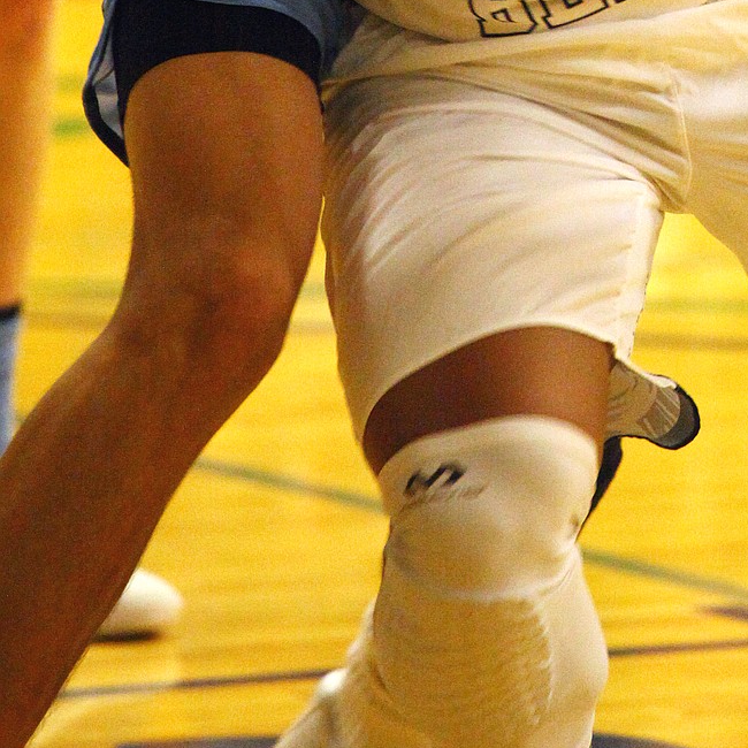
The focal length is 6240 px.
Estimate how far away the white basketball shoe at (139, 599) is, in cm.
699.2
